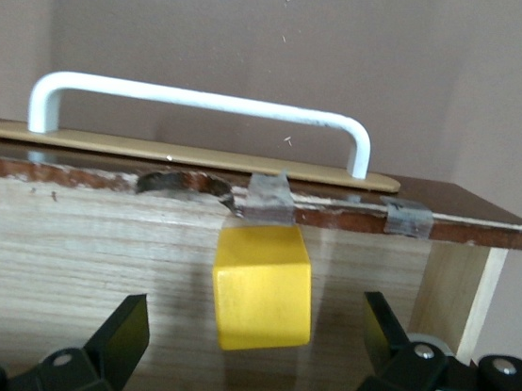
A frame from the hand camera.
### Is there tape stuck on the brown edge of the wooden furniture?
Yes, there are pieces of grey tape.

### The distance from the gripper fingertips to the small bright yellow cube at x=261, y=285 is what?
1.6 cm

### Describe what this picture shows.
A yellow block is in front of a pale wooden panel with a worn brown edge, below a curved bar handle, with dark gripper fingers reaching in from the bottom corners.

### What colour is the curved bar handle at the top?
The handle is white.

